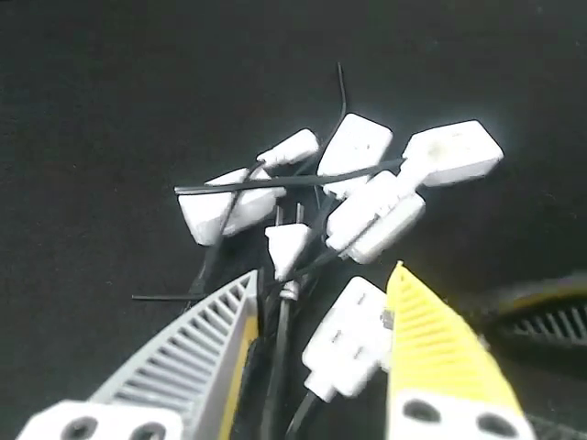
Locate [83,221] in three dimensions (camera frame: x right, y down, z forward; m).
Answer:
(-0.116, 0.003, 0.242)

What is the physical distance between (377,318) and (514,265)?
9.2 cm

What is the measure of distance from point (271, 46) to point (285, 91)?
0.158 ft

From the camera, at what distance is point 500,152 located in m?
0.246

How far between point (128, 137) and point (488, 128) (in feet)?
0.781

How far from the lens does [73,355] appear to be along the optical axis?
20.6cm

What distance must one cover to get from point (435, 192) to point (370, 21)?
0.164 metres

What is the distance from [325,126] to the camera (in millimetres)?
280

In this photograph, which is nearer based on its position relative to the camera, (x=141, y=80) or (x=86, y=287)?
(x=86, y=287)

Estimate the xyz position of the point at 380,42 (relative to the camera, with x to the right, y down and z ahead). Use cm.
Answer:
(7.4, -13.3, 32.2)

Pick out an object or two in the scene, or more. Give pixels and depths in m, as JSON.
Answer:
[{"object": "small plug", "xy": [287, 247], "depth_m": 0.221}, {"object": "white socket block", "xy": [347, 337], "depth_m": 0.193}]

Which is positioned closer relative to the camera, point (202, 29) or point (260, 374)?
point (260, 374)

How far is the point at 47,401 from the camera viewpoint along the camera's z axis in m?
0.195

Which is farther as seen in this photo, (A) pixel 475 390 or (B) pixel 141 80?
(B) pixel 141 80

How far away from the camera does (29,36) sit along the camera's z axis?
1.055 ft

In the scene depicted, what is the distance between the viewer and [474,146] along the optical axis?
0.809ft

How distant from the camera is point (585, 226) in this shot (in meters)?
0.243

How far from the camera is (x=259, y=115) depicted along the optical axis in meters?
0.284
